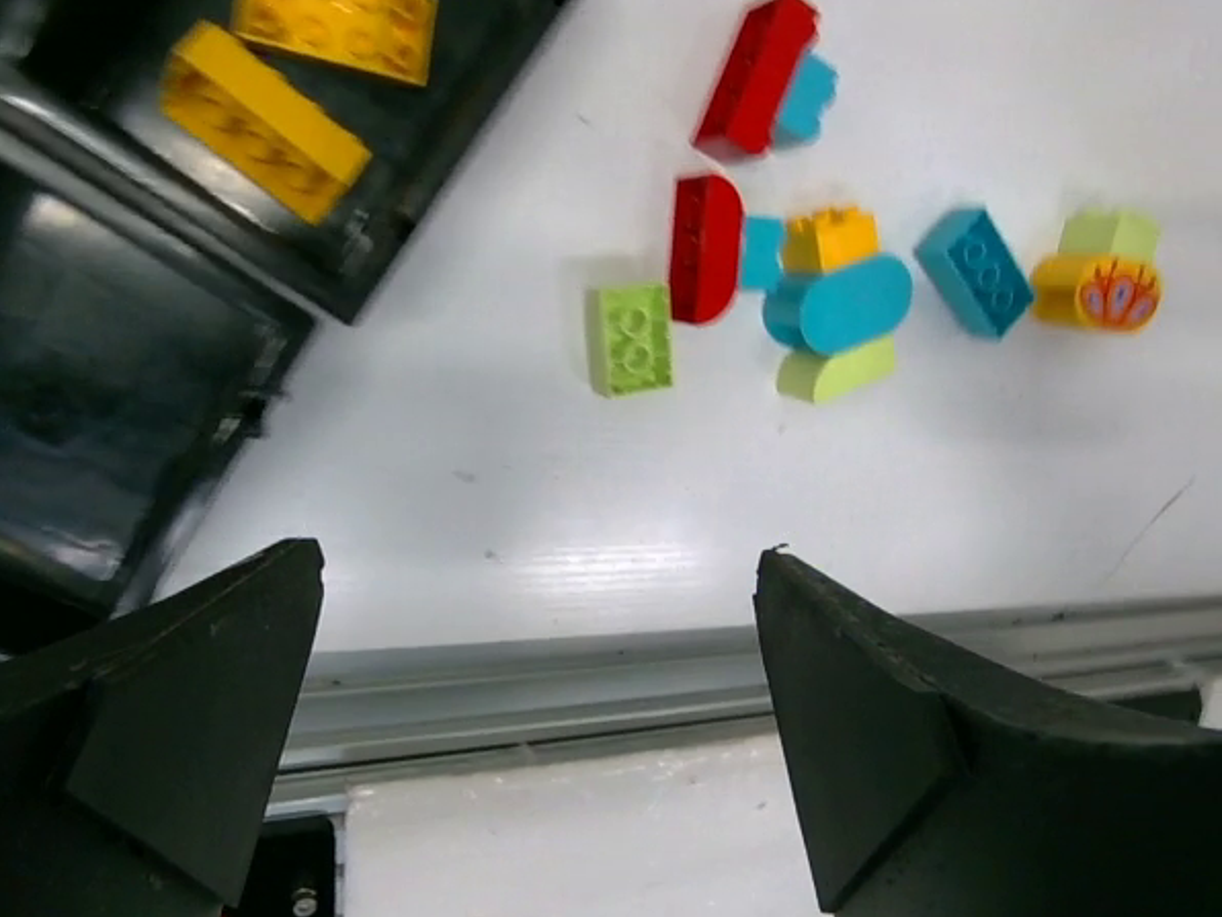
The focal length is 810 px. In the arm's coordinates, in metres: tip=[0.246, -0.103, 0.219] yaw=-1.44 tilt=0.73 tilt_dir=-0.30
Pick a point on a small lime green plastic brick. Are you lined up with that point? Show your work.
Small lime green plastic brick: at (628, 316)
Spot straight below the gripper: (380, 402)
Error right in the picture ≈ 0.105 m
Error up in the picture ≈ 0.036 m
Picture right, in the arm's axes = (cos(yaw), sin(yaw)) = (cos(-1.44), sin(-1.44)) = (0.130, -0.991)
Picture up, in the arm's axes = (-sin(yaw), cos(yaw)) = (0.991, 0.130)
Move = error right × picture right + error up × picture up = 0.105 × (0.130, -0.991) + 0.036 × (0.991, 0.130) = (0.049, -0.099) m
New position = tip + move = (0.246, -0.103) + (0.049, -0.099) = (0.295, -0.202) m
Distance to move = √(0.049² + (-0.099)²) = 0.110 m
Lined up (within 0.02 m)? 0.110 ≥ 0.02, so no
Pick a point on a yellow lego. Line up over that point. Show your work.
Yellow lego: at (222, 95)
Spot straight below the gripper: (380, 402)
Error right in the picture ≈ -0.053 m
Error up in the picture ≈ 0.111 m
Picture right, in the arm's axes = (cos(yaw), sin(yaw)) = (cos(-1.44), sin(-1.44)) = (0.130, -0.991)
Picture up, in the arm's axes = (-sin(yaw), cos(yaw)) = (0.991, 0.130)
Move = error right × picture right + error up × picture up = -0.053 × (0.130, -0.991) + 0.111 × (0.991, 0.130) = (0.103, 0.067) m
New position = tip + move = (0.246, -0.103) + (0.103, 0.067) = (0.349, -0.036) m
Distance to move = √(0.103² + 0.067²) = 0.123 m
Already lined up (within 0.02 m)? 0.123 ≥ 0.02, so no
